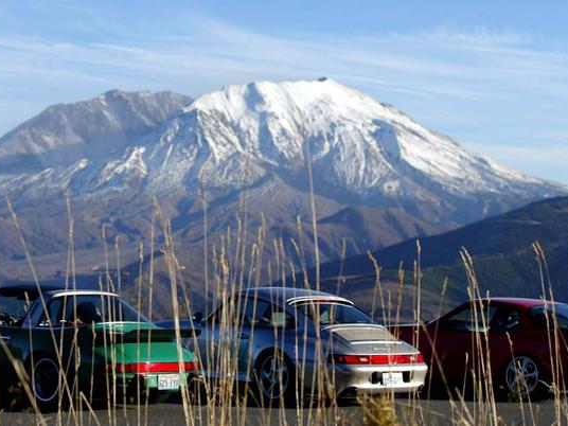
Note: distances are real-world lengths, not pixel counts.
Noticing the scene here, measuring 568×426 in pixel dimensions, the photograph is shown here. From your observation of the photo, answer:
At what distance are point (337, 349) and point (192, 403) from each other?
1.78m

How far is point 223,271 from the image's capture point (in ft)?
19.1

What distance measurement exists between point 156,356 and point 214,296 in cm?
451

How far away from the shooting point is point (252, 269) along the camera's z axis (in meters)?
6.51

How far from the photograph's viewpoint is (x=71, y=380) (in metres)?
11.0

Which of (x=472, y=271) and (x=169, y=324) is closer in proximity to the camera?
(x=472, y=271)

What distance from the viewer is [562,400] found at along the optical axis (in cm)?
1406

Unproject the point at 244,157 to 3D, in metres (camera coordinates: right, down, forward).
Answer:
(-0.22, -0.30, 6.28)

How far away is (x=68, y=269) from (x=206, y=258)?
77 centimetres

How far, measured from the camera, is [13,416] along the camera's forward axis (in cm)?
1044

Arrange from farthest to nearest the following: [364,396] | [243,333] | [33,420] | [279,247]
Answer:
[243,333] → [33,420] → [279,247] → [364,396]

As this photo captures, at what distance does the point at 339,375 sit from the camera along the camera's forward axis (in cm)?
1154

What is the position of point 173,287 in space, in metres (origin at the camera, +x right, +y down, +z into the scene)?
(-0.58, 0.39, 5.96)

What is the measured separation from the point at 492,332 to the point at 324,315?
2576 millimetres

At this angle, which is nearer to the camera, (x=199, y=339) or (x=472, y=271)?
(x=472, y=271)

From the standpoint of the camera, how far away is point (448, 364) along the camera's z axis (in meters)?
14.2

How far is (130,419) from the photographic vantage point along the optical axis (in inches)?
426

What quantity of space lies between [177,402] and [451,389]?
4.32m

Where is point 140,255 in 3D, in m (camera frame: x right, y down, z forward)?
(-0.75, 0.22, 5.96)

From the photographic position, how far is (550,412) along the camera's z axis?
12.1m

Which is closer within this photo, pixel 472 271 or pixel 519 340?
pixel 472 271

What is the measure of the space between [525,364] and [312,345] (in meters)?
3.04

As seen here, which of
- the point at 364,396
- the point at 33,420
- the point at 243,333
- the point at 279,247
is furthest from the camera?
the point at 243,333
